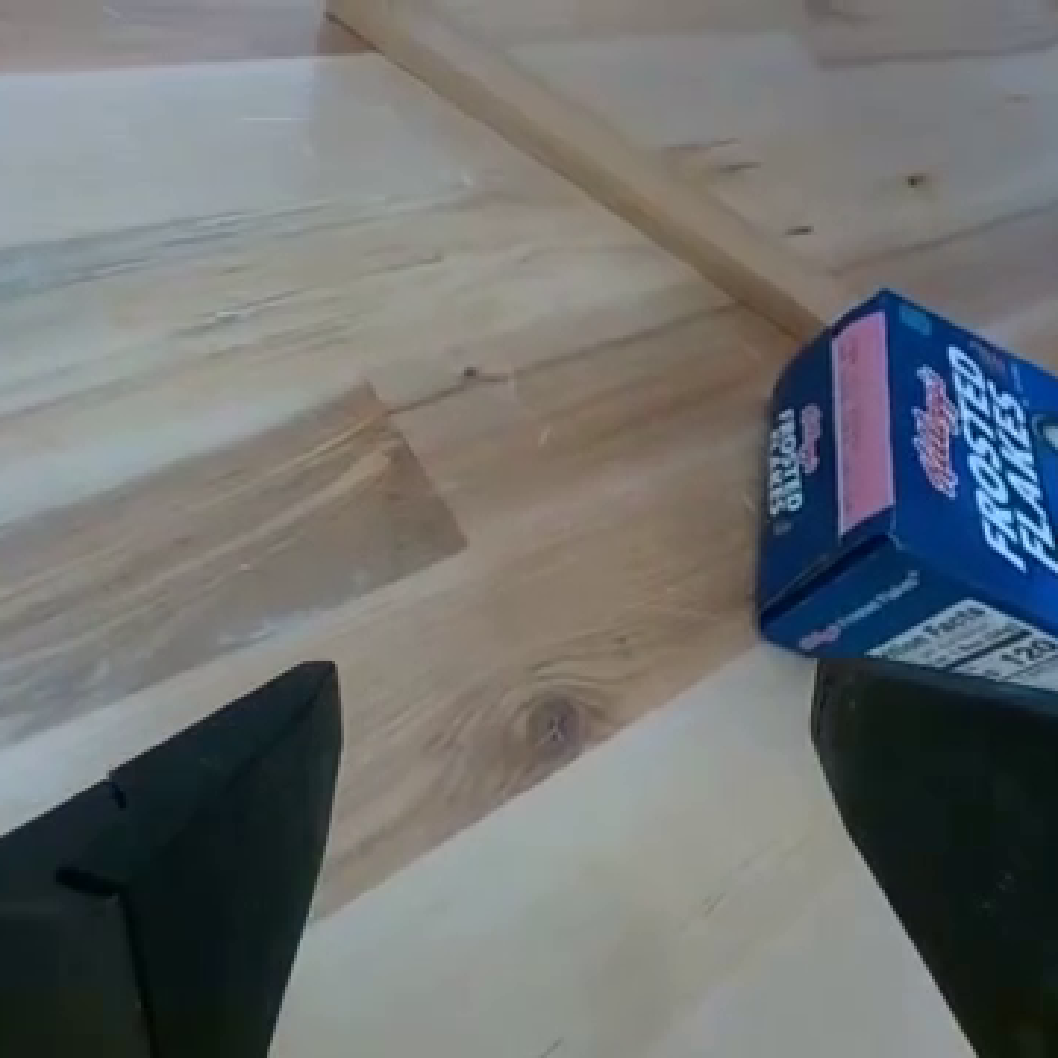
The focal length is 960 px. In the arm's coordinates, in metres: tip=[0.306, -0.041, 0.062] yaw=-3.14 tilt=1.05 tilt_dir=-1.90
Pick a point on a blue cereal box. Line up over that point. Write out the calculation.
Blue cereal box: pixel (1012, 542)
Going straight down, the gripper lands at: (378, 841)
Gap right in the picture ≈ 0.103 m
Gap up in the picture ≈ 0.057 m
Picture right, in the arm's axes = (cos(yaw), sin(yaw)) = (cos(-3.14), sin(-3.14)) = (-1.000, -0.002)
Picture up, in the arm's axes = (-sin(yaw), cos(yaw)) = (0.002, -1.000)
Move = gap right × picture right + gap up × picture up = 0.103 × (-1.000, -0.002) + 0.057 × (0.002, -1.000) = (-0.103, -0.057) m
Goal = tip + move = (0.306, -0.041) + (-0.103, -0.057) = (0.203, -0.098) m
Distance to move = √((-0.103)² + (-0.057)²) = 0.118 m
Lined up to begin with (within 0.02 m)? 0.118 ≥ 0.02, so no
